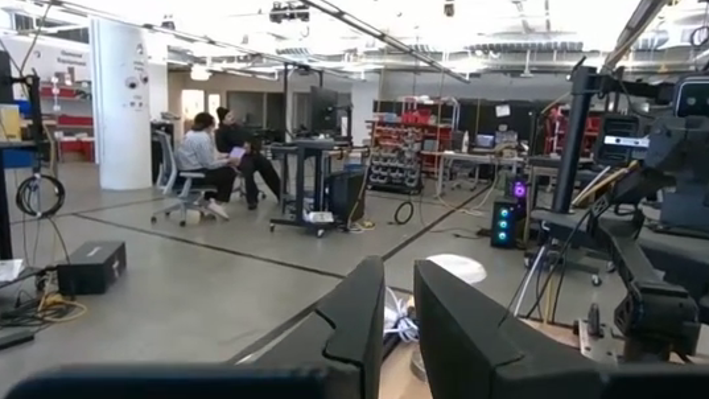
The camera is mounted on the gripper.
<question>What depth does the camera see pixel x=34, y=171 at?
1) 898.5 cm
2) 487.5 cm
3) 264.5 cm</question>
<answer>3) 264.5 cm</answer>
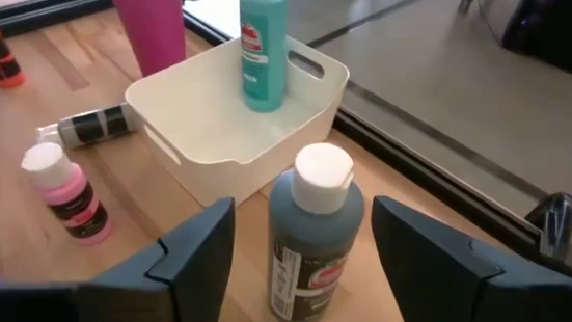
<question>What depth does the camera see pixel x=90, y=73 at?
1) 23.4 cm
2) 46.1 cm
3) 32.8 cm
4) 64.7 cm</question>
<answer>2) 46.1 cm</answer>
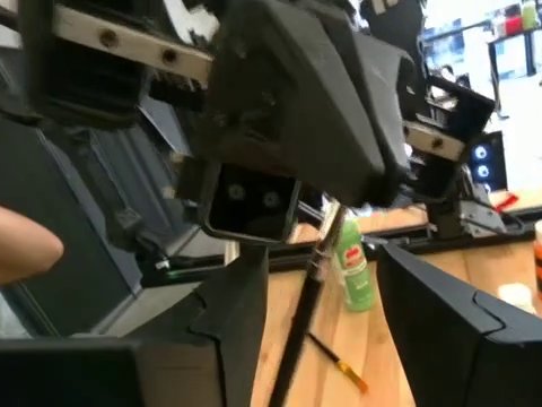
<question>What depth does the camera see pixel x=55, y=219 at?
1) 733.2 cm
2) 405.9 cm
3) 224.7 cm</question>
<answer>3) 224.7 cm</answer>
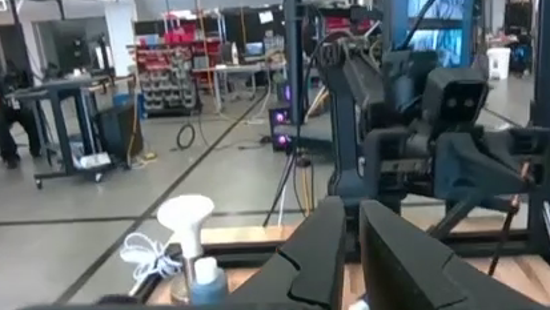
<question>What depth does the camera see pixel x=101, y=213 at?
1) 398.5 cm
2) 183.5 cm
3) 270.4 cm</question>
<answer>3) 270.4 cm</answer>
